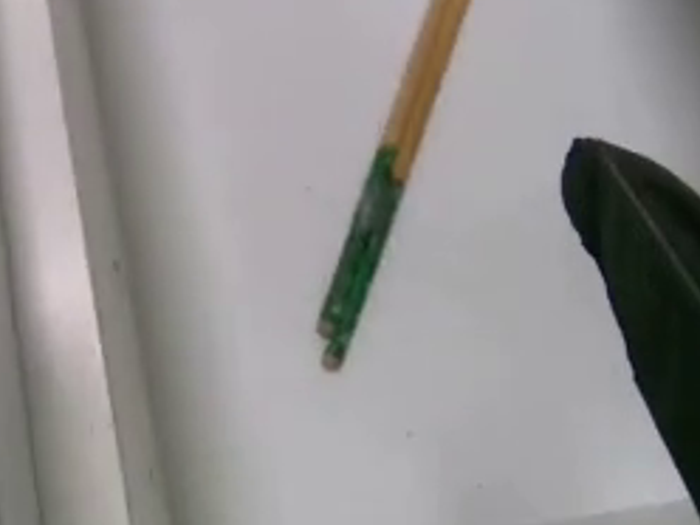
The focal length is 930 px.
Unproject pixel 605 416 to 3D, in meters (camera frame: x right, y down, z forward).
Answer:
(0.081, 0.049, 0.332)

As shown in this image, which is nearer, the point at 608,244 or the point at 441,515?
the point at 608,244

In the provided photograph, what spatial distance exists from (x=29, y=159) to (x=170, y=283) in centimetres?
13.2

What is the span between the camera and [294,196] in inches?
13.48

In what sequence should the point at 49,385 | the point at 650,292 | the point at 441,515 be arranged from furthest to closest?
the point at 441,515, the point at 49,385, the point at 650,292

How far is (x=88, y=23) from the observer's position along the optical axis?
0.360 m

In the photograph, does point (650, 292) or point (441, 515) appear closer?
point (650, 292)

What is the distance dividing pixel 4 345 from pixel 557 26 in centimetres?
26.1

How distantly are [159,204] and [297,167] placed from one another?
0.054m

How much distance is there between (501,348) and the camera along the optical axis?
334 mm

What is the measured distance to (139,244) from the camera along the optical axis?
34.4 cm

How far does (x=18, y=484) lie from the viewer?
7.09 inches

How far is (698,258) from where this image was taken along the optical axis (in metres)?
0.108

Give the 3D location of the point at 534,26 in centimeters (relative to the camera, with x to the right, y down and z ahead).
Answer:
(6.9, -9.1, 36.9)

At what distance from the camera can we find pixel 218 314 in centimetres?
33.8

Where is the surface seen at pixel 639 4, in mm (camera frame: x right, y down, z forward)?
(109, -101, 379)

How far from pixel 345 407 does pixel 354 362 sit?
1.6 centimetres

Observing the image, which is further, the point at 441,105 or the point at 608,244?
the point at 441,105

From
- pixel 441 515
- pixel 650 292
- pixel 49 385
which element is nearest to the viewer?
pixel 650 292

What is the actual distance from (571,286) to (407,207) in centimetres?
6.1

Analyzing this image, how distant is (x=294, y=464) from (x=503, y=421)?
71mm

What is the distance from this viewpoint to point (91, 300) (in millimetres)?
210

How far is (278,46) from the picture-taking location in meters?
0.353
